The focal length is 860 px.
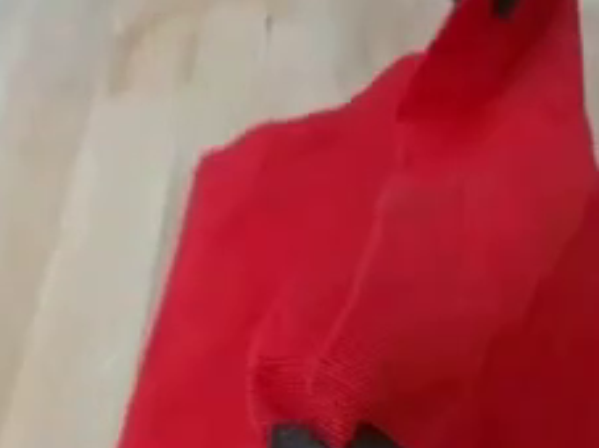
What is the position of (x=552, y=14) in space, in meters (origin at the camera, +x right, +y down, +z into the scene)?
(0.060, -0.049, 0.215)

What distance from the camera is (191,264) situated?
1.079 ft

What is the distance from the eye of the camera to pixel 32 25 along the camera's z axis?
0.463m

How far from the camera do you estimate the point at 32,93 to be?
424 millimetres

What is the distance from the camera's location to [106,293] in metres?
0.329

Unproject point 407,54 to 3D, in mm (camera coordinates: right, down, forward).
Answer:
(47, -73, 392)

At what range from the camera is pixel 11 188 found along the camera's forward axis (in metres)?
0.380

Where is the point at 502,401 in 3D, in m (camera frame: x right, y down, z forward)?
(0.061, 0.054, 0.259)

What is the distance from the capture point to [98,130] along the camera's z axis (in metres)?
0.396

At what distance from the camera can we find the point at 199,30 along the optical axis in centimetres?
43.2

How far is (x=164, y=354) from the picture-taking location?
30.3 centimetres

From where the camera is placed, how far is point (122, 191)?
36.6cm
